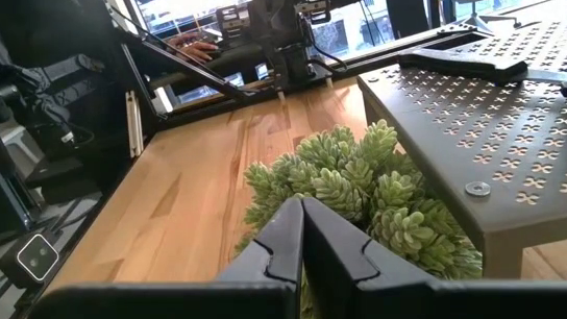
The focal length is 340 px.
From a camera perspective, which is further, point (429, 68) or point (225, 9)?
point (225, 9)

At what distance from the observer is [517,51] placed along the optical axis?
10.19 inches

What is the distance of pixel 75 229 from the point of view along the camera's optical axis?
49.0cm

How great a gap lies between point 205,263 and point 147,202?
19.9cm

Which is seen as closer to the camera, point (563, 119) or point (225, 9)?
point (563, 119)

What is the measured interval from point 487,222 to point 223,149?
0.499m

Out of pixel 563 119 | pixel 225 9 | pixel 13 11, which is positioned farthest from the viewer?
pixel 13 11

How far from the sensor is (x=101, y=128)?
834 millimetres

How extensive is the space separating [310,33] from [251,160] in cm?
32.7

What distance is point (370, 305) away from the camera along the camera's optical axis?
0.054m

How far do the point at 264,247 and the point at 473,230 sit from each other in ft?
0.335

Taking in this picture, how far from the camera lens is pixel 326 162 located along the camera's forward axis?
203 mm

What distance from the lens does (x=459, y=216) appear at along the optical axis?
0.147 metres

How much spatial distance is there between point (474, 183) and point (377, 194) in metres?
0.046

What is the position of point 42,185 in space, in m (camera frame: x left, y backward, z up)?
(1.079, -1.469, -0.114)

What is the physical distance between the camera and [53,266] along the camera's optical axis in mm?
407

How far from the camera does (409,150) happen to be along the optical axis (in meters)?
0.197

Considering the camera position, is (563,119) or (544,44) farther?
(544,44)

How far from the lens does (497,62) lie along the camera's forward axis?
226 millimetres

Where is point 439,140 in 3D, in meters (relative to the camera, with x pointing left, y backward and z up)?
(-0.085, -0.186, 0.011)

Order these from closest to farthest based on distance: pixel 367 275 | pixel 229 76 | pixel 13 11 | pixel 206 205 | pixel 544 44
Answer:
1. pixel 367 275
2. pixel 544 44
3. pixel 206 205
4. pixel 13 11
5. pixel 229 76

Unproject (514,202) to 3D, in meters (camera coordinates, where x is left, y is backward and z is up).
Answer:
(-0.090, -0.135, -0.017)

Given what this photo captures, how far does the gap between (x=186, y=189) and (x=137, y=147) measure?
0.257 m
